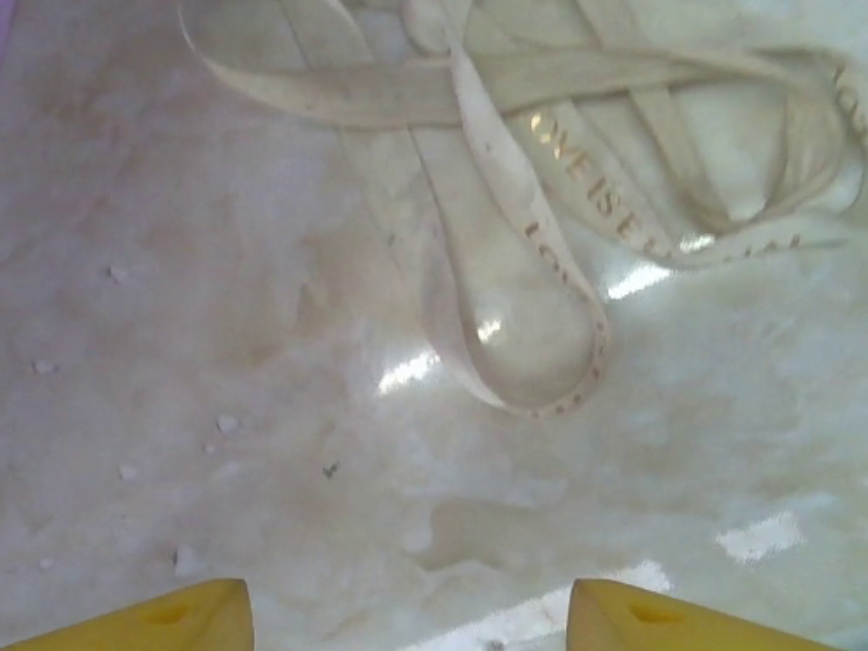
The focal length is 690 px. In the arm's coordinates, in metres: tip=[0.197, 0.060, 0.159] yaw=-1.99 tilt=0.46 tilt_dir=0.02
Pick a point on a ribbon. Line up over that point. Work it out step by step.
Ribbon: pixel (590, 188)
Going straight down, the gripper lands at: (498, 438)
Gap right in the image ~ 0.032 m
Gap up in the image ~ 0.086 m
Image right, in the arm's axes = (cos(yaw), sin(yaw)) = (cos(-1.99), sin(-1.99)) = (-0.407, -0.913)
Image up, in the arm's axes = (-sin(yaw), cos(yaw)) = (0.913, -0.407)
Move = gap right * image right + gap up * image up = 0.032 * (-0.407, -0.913) + 0.086 * (0.913, -0.407) = (0.065, -0.064) m
Target = tip + move = (0.197, 0.060) + (0.065, -0.064) = (0.262, -0.004) m
Distance to move = sqrt(0.065**2 + (-0.064)**2) = 0.091 m
Lined up before moving (within 0.02 m)? 0.091 >= 0.02, so no
